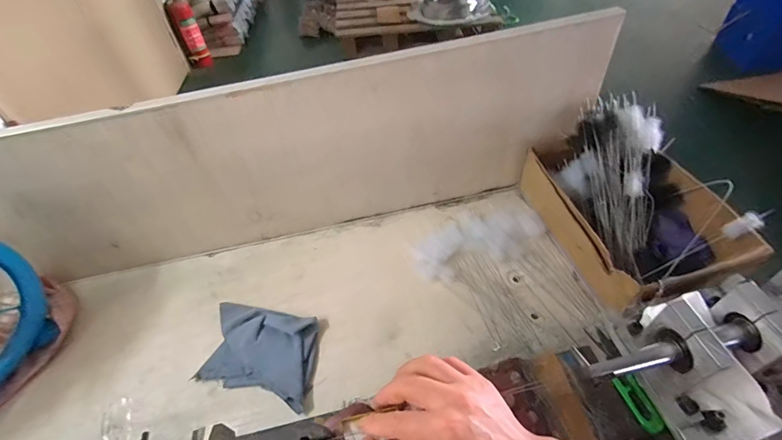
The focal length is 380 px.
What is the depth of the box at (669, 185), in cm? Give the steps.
Opposite edges: (581, 108), (723, 276)
Actual size ≈ 31.7 cm
Apparent size = √((723 - 581)² + (276 - 108)²) = 220 px
Depth = focal length × actual size / apparent size = 380 × 31.7 / 220 = 54.8 cm
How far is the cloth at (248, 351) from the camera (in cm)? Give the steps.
Opposite edges: (193, 375), (303, 411)
Actual size ≈ 15.6 cm
Apparent size = √((303 - 193)² + (411 - 375)²) = 116 px
Depth = focal length × actual size / apparent size = 380 × 15.6 / 116 = 51.1 cm
